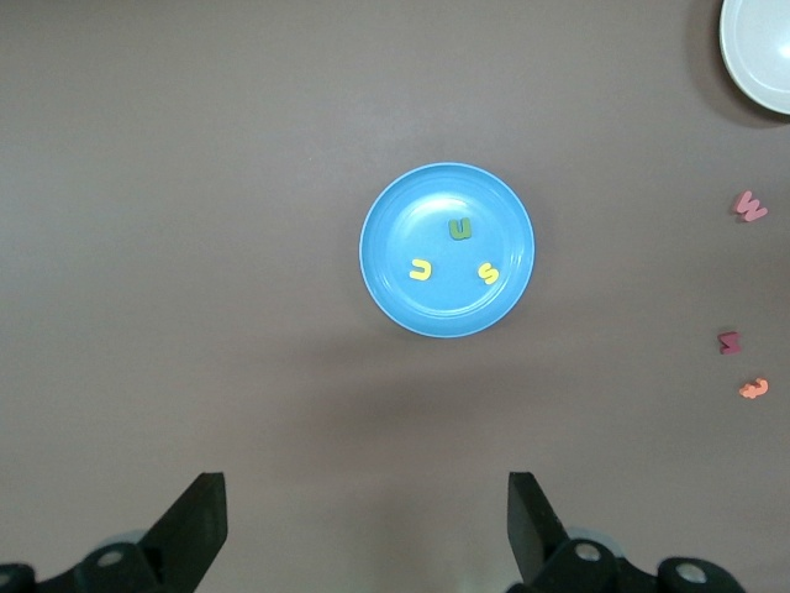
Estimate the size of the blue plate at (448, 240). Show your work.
True span ≈ 19.7 cm
Opposite edges: (359, 250), (533, 250)
Apparent span = 533 − 359 = 174 px
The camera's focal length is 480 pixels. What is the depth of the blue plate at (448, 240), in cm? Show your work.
Depth = focal length × true span / apparent span = 480 × 19.7 / 174 = 54.3 cm
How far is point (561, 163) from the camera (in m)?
0.545
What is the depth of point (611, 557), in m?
0.104
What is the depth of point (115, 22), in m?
0.530
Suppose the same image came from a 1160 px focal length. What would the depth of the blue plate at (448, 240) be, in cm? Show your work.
Depth = focal length × true span / apparent span = 1160 × 19.7 / 174 = 131.3 cm
